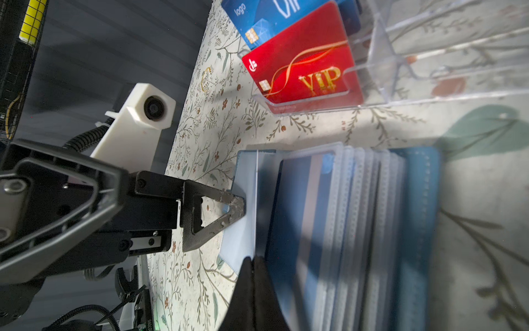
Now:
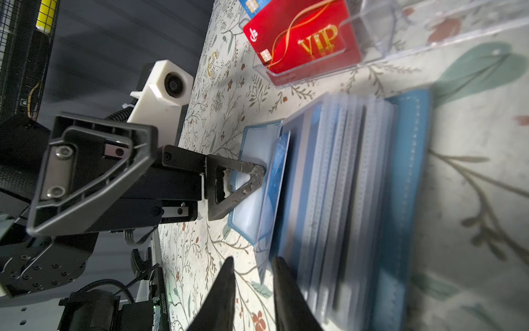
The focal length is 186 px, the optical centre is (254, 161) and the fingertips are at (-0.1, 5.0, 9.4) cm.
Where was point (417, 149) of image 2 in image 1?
[429, 209]
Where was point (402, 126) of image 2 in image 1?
[412, 181]
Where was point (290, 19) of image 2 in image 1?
[292, 56]
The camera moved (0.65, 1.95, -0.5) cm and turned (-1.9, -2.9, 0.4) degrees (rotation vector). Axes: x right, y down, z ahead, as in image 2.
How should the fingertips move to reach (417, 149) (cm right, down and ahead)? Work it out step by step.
Same point in image 1: (429, 209)
Lens distortion: small
Without the rotation = (429, 209) rotated by (1.9, 2.9, -0.4) degrees = (446, 203)
Shift in y = 203 - 149 = 54 px
Pixels from centre = 203 - 161 = 42 px
Depth = (focal length × move down - pixels from centre × move ahead) / shift = (186 × 1.95 - 42 × (-0.5)) / 54 = (362.7 - (-21)) / 54 = 383.7 / 54 = 7.1 cm
Right of the camera = (x - centre x) × depth / focal length = (417 - 254) × 7.1 / 186 = 6.2 cm
Down from the camera = (y - centre y) × depth / focal length = (149 - 161) × 7.1 / 186 = -0.5 cm
From the fingertips = (right, down, depth) - fingertips = (6.2, -0.5, 7.1) - (-0.1, 5.0, 9.4) = (6.3, -5.5, -2.3) cm
If I closed now, would that point be between the fingertips? no
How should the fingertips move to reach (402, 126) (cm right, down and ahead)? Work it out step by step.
Same point in image 1: (412, 181)
Lens distortion: small
Without the rotation = (412, 181) rotated by (1.9, 2.9, -0.4) degrees = (429, 174)
Shift in y = 174 - 126 = 48 px
Pixels from centre = 174 - 161 = 13 px
Depth = (focal length × move down - pixels from centre × move ahead) / shift = (186 × 1.95 - 13 × (-0.5)) / 48 = (362.7 - (-6.5)) / 48 = 369.2 / 48 = 7.7 cm
Right of the camera = (x - centre x) × depth / focal length = (402 - 254) × 7.7 / 186 = 6.1 cm
Down from the camera = (y - centre y) × depth / focal length = (126 - 161) × 7.7 / 186 = -1.4 cm
From the fingertips = (right, down, depth) - fingertips = (6.1, -1.4, 7.7) - (-0.1, 5.0, 9.4) = (6.2, -6.4, -1.7) cm
If I closed now, would that point be between the fingertips? no
